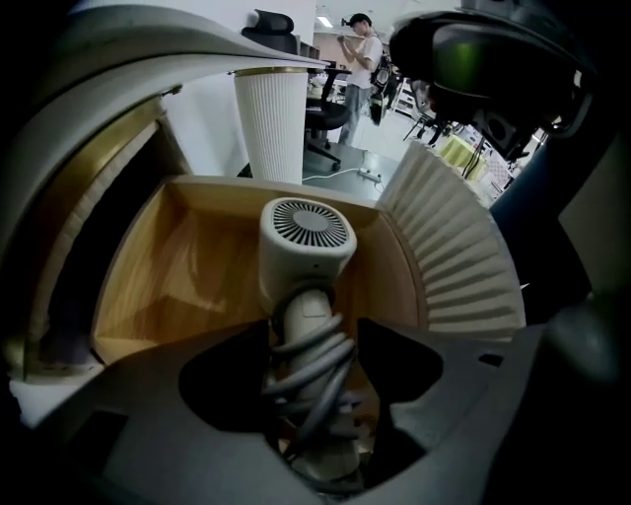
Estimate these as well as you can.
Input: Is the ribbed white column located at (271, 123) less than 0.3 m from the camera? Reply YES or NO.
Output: NO
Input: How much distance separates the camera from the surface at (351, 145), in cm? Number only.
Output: 136
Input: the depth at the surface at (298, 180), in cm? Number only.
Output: 77
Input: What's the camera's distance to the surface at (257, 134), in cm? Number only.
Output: 49
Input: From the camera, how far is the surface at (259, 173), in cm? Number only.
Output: 67
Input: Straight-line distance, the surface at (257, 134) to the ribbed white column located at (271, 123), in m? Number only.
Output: 0.08
